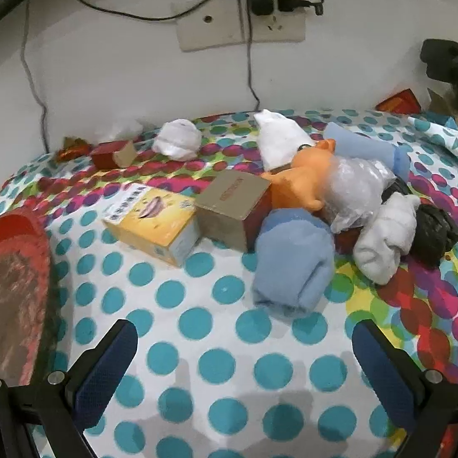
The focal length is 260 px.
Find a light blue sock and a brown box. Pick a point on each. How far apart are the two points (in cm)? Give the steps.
Light blue sock: at (368, 147), depth ~ 22.5 cm
Brown box: at (234, 204), depth ~ 18.1 cm
Offset in the image plane ~ 14.9 cm
Depth offset = 22.5 - 18.1 = 4.4 cm
Straight-line distance = sqrt(offset in the image plane**2 + depth offset**2) = sqrt(14.9**2 + 4.4**2) = 15.5 cm
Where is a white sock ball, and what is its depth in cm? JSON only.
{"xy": [177, 139], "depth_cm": 26.9}
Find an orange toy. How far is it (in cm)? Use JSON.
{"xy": [301, 181], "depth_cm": 18.8}
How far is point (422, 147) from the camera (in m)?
0.286
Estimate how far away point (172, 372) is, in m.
0.154
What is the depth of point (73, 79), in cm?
26.8
